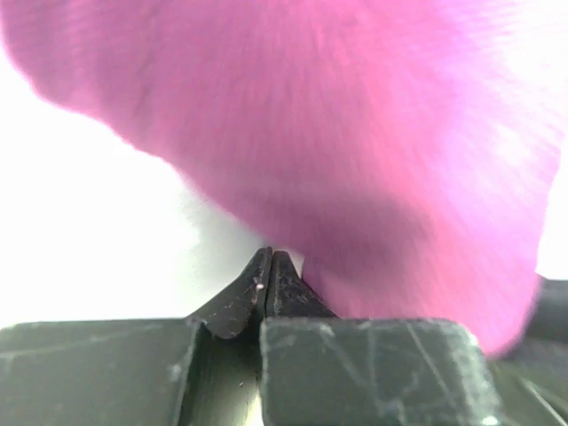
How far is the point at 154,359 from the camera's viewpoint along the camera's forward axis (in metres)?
0.032

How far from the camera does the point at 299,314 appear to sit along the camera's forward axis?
0.080 metres

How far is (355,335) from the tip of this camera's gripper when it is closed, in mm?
117

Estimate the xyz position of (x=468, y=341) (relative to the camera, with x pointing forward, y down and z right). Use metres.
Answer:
(0.033, 0.012, 0.017)

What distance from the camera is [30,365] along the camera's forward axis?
0.031 meters

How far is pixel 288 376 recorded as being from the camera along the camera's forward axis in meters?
0.031

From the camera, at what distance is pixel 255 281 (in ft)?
0.340

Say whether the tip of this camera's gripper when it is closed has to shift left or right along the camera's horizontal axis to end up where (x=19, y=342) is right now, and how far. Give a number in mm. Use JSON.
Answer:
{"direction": "left", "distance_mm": 19}

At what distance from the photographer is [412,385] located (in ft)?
0.099

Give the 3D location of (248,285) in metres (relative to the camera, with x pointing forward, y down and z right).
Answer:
(0.100, 0.019, -0.011)

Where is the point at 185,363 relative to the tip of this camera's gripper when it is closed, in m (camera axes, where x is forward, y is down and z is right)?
(-0.115, -0.002, -0.004)

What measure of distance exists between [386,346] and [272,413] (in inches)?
0.47

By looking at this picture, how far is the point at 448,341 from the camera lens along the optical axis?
33mm

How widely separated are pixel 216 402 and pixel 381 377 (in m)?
0.030

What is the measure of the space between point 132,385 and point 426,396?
1.00 inches

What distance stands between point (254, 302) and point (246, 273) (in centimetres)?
2.4

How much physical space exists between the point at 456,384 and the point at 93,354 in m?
0.033

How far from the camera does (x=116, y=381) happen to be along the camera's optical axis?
30 millimetres

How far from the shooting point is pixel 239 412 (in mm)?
67

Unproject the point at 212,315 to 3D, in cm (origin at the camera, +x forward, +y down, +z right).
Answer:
(7.9, 2.2, -1.7)
